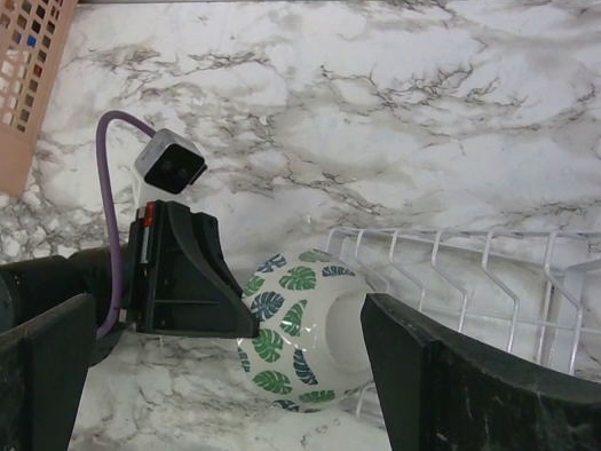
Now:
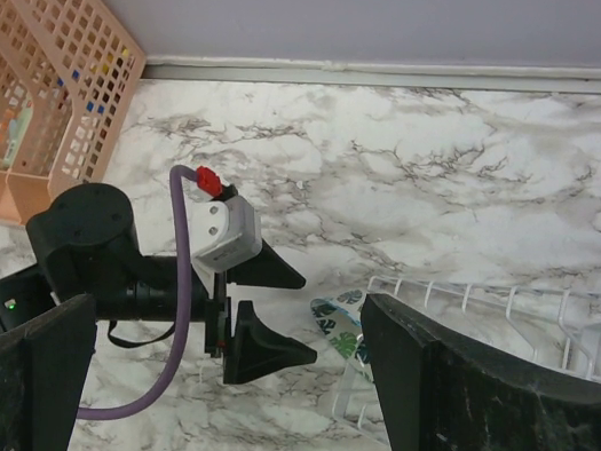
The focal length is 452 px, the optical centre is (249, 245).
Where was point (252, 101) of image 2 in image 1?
[206, 24]
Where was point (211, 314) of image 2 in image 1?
moved
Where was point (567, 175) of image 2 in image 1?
[567, 96]
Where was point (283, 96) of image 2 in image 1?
[241, 17]
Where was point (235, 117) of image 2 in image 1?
[187, 44]
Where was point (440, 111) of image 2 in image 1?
[421, 26]
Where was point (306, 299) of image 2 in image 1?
[274, 250]
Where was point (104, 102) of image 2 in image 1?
[35, 32]
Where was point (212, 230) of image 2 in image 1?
moved
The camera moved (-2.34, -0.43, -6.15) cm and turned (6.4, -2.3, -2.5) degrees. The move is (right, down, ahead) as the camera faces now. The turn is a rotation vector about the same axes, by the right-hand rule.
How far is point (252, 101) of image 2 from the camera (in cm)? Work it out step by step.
Same point in image 1: (206, 24)
Lens distortion: small
Corrected for the turn = (206, 24) rotated by (-6.4, 2.3, 2.5) degrees = (234, 83)
Shift in x = 234 − 252 = -18 px
Pixels from centre = 234 − 249 = -15 px
Depth = (focal length × move right − pixels from centre × move ahead) ÷ shift = (452 × (-2.34) − (-15) × (-6.15)) ÷ (-18) = (-1057.68 − 92.25) ÷ (-18) = -1149.93 ÷ (-18) = 63.9 cm
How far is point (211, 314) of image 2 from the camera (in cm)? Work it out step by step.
Same point in image 1: it moved, so can't triangulate
Depth ≈ 35.0 cm
